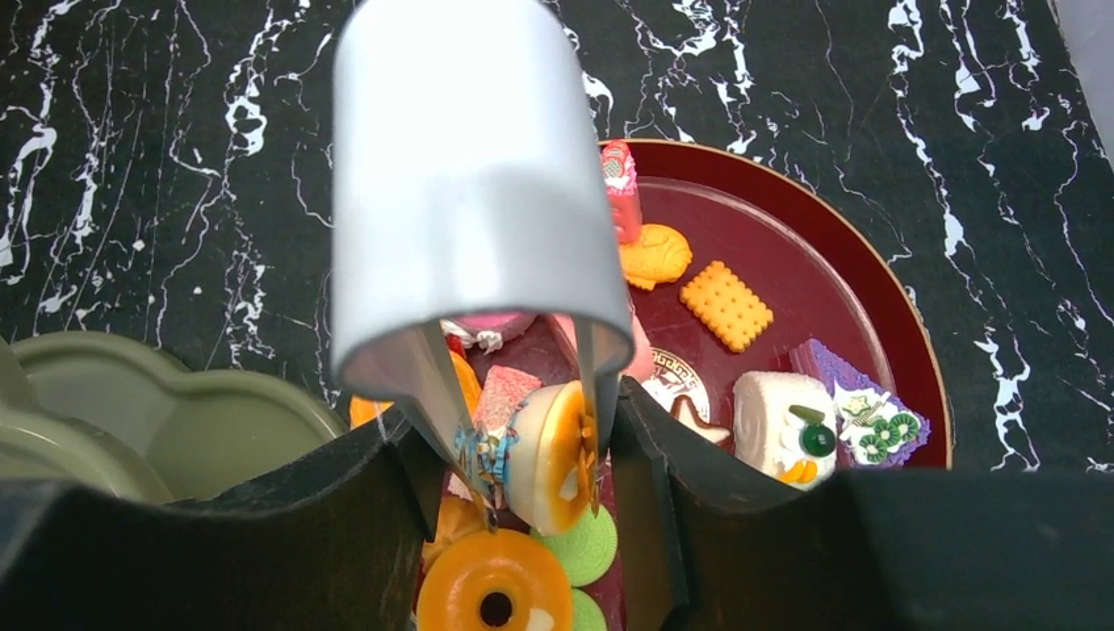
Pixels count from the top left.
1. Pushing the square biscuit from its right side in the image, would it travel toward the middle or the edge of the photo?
the middle
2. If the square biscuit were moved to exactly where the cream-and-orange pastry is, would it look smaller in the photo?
no
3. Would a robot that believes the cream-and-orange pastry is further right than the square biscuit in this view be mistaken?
yes
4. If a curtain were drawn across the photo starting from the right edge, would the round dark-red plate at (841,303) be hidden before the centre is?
yes
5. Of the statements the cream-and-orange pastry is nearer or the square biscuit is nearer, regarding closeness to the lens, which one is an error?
the square biscuit is nearer
